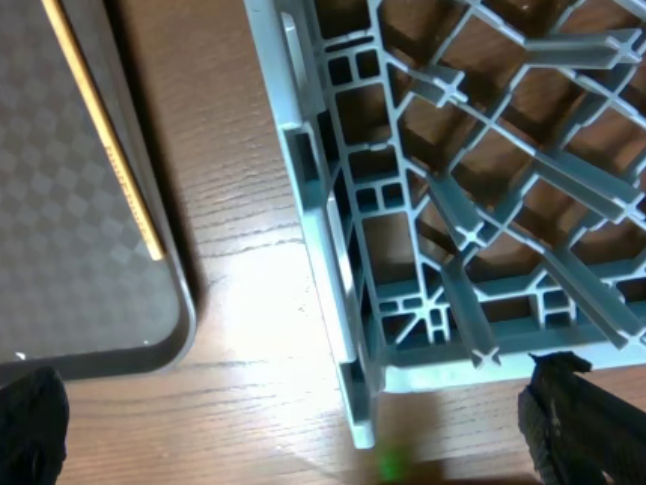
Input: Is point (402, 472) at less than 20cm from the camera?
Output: No.
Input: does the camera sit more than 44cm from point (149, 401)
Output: No.
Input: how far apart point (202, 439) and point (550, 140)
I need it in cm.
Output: The distance is about 29cm.
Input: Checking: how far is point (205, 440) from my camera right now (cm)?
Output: About 35cm from the camera.
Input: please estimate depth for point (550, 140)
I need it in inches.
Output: The camera is 10in from point (550, 140).
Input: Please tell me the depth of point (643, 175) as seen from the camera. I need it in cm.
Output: I'd estimate 26cm.
